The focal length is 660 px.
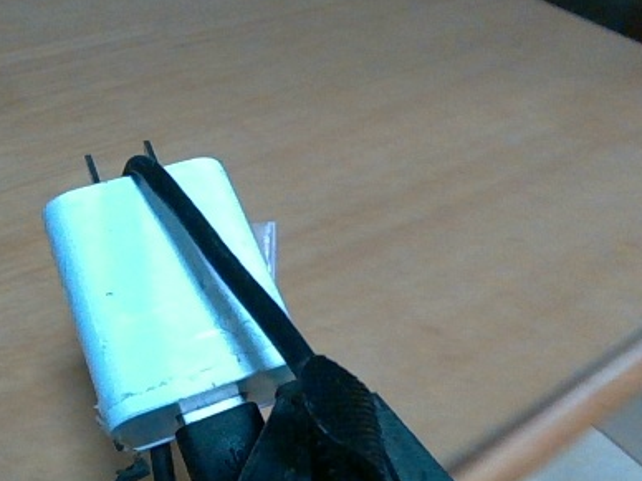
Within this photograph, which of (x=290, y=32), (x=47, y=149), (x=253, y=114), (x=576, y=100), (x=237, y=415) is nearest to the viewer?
(x=237, y=415)

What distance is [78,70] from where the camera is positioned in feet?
1.137

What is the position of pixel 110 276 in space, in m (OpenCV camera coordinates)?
(-0.040, 0.007, 0.121)

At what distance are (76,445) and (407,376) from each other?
0.099m

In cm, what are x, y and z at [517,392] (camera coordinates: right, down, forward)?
(5.9, 4.7, 20.4)

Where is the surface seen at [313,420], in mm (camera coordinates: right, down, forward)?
(-1, 22, 81)

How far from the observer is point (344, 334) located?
0.214 meters

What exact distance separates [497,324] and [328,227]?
7.3 cm

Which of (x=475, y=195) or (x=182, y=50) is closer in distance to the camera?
(x=475, y=195)

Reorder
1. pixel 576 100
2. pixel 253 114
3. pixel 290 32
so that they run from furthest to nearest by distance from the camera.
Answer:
pixel 290 32 → pixel 576 100 → pixel 253 114

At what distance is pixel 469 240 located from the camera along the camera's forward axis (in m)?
0.262

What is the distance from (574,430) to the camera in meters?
0.205

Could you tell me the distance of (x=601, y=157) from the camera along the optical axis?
0.323m

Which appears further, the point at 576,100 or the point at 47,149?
the point at 576,100

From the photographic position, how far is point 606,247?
0.268 m

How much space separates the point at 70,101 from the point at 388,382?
216 millimetres

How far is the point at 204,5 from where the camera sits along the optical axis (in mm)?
436

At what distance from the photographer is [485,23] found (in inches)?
17.69

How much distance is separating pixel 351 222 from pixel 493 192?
69 millimetres

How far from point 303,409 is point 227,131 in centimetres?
24.2

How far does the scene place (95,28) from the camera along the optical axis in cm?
39.1

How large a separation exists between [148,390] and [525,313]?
0.159 metres

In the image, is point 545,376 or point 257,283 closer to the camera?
point 257,283
